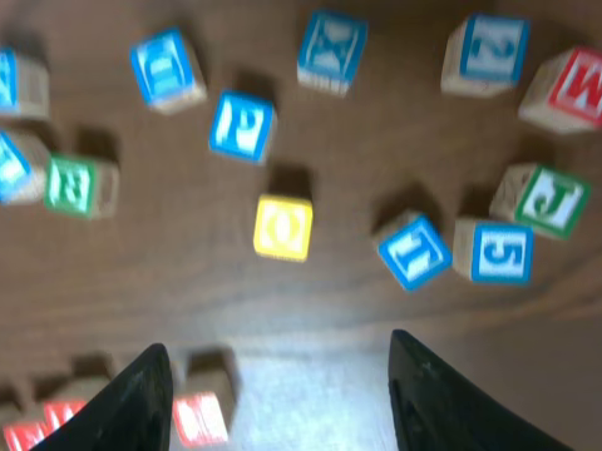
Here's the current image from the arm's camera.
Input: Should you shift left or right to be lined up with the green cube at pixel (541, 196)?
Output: right
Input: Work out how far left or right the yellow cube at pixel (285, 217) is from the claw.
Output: right by 0.9cm
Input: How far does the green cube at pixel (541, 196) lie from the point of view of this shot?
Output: about 20.8cm
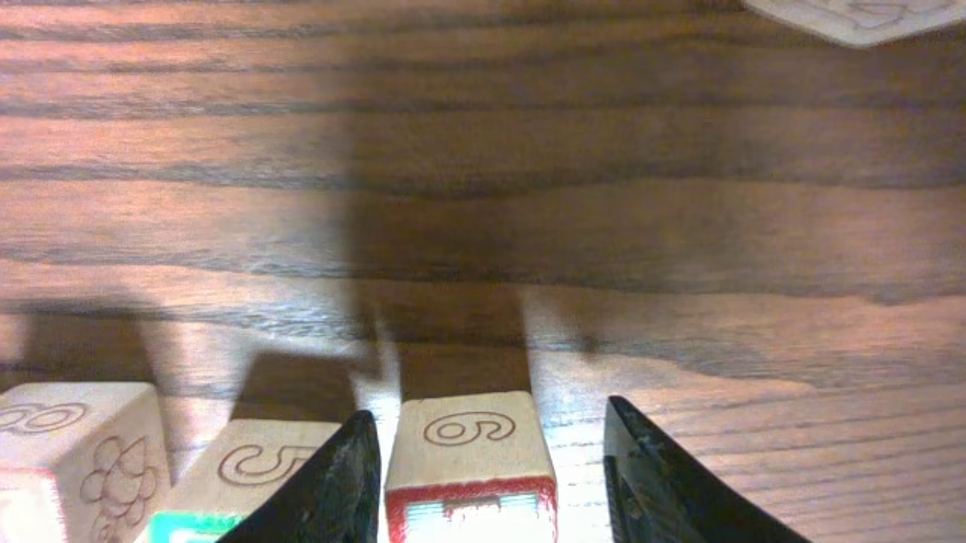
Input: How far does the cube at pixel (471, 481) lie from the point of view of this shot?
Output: about 8.2cm
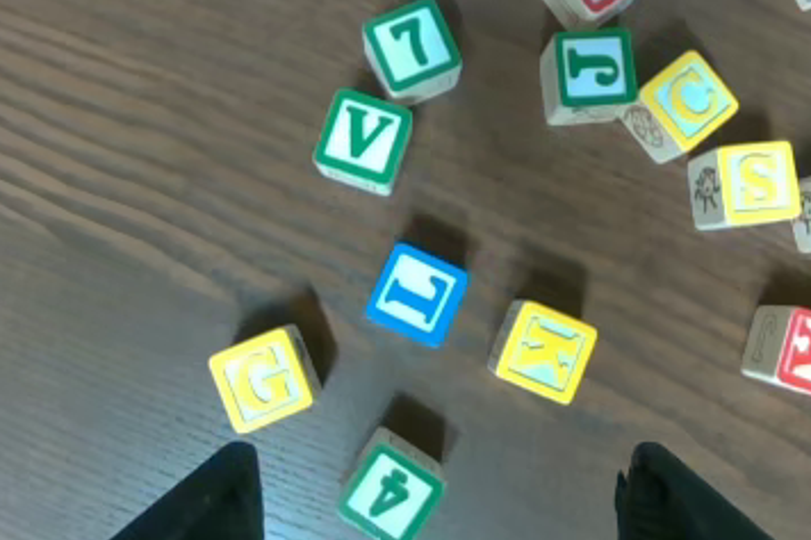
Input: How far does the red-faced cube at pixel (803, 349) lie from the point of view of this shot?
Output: about 27.7cm
